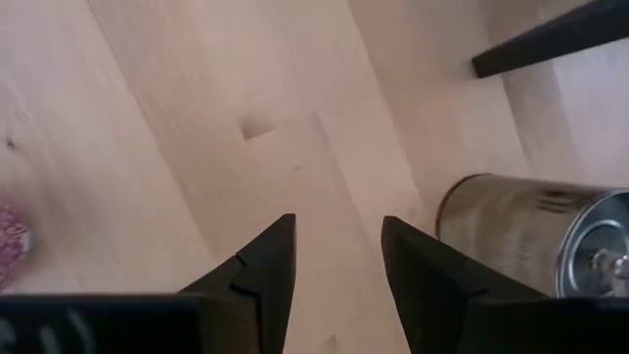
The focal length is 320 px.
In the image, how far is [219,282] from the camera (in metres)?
0.06

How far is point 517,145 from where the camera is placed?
0.778 ft

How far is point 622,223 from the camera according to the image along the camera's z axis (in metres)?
0.16

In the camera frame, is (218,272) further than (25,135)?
No

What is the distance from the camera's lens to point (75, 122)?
0.17 m

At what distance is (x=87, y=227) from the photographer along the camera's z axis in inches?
6.91

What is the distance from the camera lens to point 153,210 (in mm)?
183

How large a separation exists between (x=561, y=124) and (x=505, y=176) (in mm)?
65

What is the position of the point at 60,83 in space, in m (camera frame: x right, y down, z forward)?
(-0.135, -0.050, 0.168)

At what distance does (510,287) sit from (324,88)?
6.40 inches

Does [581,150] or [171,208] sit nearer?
[171,208]

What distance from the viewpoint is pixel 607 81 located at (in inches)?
9.97

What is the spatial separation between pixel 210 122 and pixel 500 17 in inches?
8.49

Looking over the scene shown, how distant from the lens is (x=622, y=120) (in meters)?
0.26

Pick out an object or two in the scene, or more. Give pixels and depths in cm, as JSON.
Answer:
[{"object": "silver holder", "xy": [537, 231], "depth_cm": 15.7}, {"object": "rack leg", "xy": [550, 39], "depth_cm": 17.1}]

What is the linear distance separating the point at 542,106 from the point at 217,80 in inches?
9.31

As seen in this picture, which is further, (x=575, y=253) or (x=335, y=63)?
(x=335, y=63)

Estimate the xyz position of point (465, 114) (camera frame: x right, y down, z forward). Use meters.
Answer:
(0.108, -0.045, 0.225)
